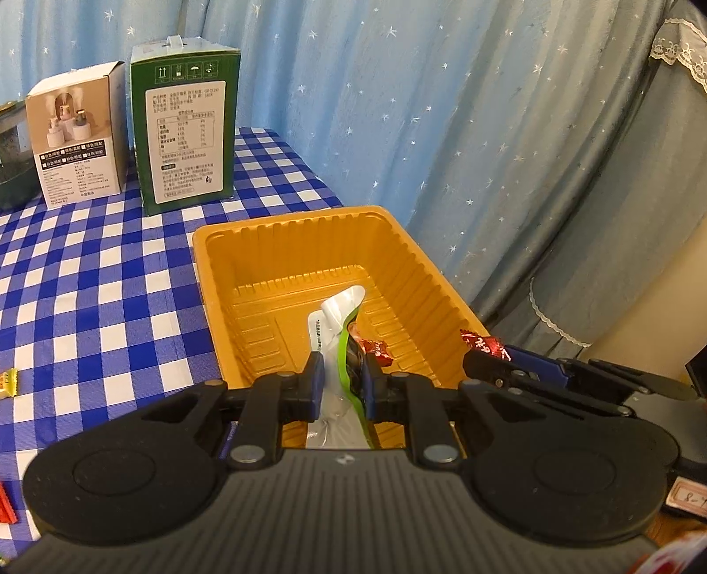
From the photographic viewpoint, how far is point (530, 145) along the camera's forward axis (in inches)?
30.48

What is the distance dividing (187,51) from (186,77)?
1.32 inches

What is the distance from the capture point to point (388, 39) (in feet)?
1.841

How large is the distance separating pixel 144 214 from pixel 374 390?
0.396m

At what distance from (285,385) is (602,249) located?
1.048 metres

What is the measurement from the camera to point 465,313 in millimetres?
277

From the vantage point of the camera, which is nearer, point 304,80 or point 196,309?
point 196,309

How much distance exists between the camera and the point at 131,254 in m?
0.315

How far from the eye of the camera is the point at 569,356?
3.291ft

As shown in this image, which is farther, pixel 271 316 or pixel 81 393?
pixel 271 316

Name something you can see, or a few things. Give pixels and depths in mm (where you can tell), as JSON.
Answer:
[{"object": "small red candy", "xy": [374, 348]}, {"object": "blue checked cloth", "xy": [109, 265], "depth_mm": 299}, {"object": "white box", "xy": [75, 137]}, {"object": "green box", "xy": [184, 133], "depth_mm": 322}, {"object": "orange tray", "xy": [282, 246], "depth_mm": 326}]

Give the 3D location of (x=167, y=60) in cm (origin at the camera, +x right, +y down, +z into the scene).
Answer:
(-18.3, -22.6, 24.9)

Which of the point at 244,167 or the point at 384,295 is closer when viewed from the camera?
the point at 384,295

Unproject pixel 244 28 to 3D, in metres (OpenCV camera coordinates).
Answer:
(-0.181, -0.454, 0.448)

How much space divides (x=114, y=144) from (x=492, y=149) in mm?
859

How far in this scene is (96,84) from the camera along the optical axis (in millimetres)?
267

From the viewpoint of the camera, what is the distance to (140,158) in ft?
1.017

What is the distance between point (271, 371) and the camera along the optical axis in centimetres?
27.0
